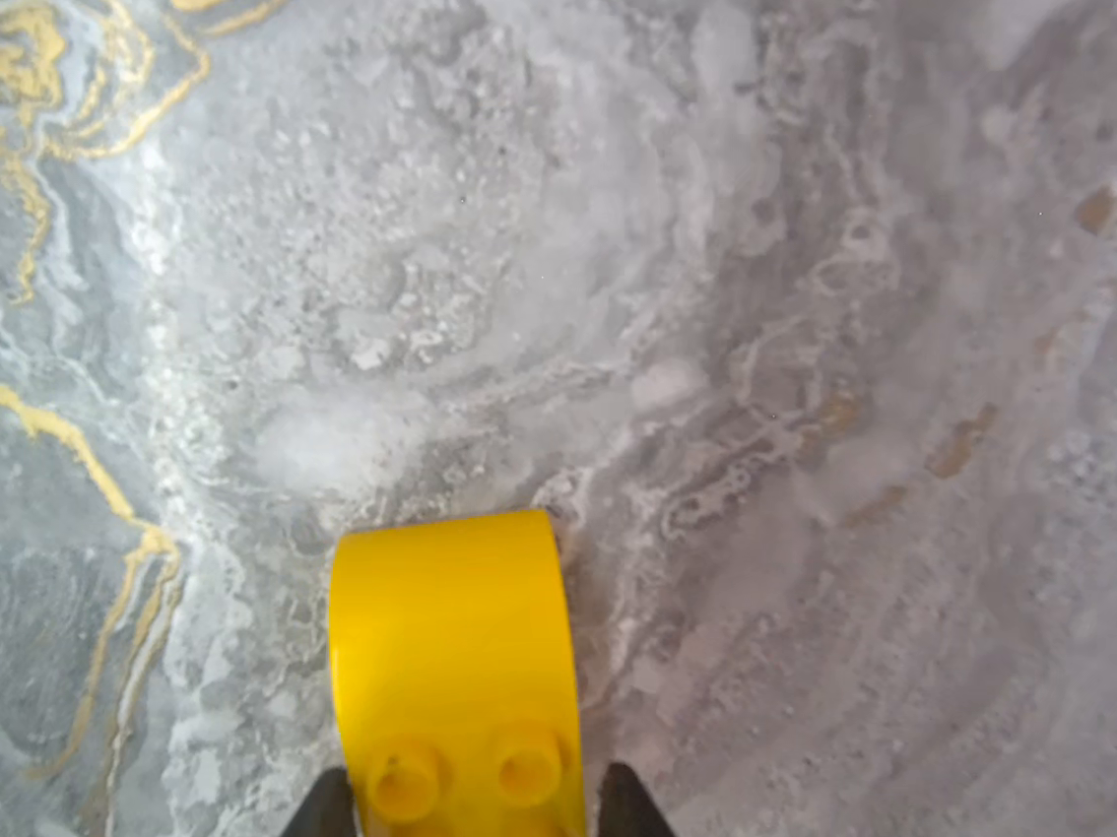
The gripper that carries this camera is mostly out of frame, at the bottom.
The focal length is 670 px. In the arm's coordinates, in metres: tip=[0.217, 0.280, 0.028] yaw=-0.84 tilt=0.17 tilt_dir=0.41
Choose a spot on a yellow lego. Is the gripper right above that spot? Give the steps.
Yellow lego: at (450, 635)
Where the gripper would land: (465, 806)
Error right in the image ≈ -0.001 m
Error up in the image ≈ 0.027 m
Image right, in the arm's axes = (cos(yaw), sin(yaw)) = (cos(-0.84), sin(-0.84)) = (0.667, -0.745)
Image up, in the arm's axes = (-sin(yaw), cos(yaw)) = (0.745, 0.667)
Move = error right · image right + error up · image up = -0.001 · (0.667, -0.745) + 0.027 · (0.745, 0.667) = (0.019, 0.019) m
New position = tip + move = (0.217, 0.280) + (0.019, 0.019) = (0.236, 0.299) m
Distance to move = √(0.019² + 0.019²) = 0.027 m
Lined up (within 0.02 m)? 0.027 ≥ 0.02, so no
